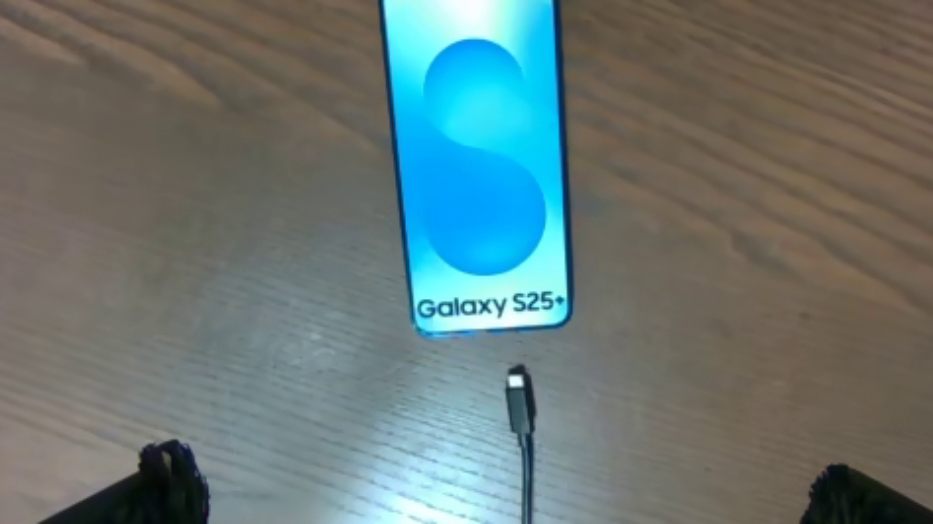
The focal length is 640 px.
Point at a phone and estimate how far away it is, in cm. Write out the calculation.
Location: (471, 20)
Edges: (394, 154), (565, 145)
Span in the image = sqrt((565 - 394)^2 + (154 - 145)^2) = 171 px
True span: about 7.4 cm
Distance from the camera = focal length * true span / span in the image = 640 * 7.4 / 171 = 27.7 cm
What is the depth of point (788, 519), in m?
0.331
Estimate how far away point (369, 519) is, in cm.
32.5
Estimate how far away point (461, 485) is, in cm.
32.2
